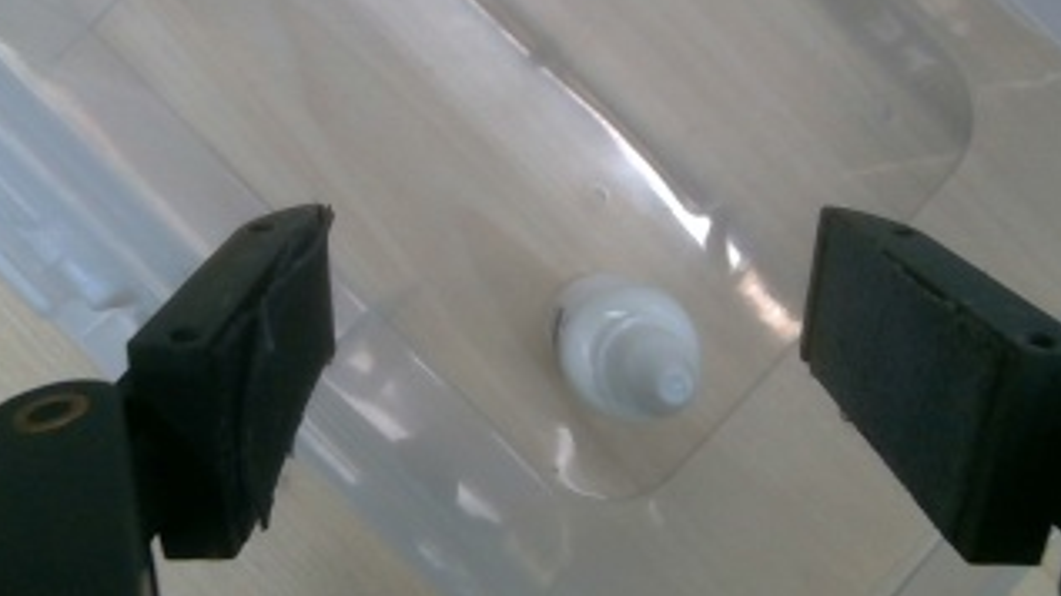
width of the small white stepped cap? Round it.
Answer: Around 4 centimetres
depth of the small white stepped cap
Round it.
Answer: Around 20 centimetres
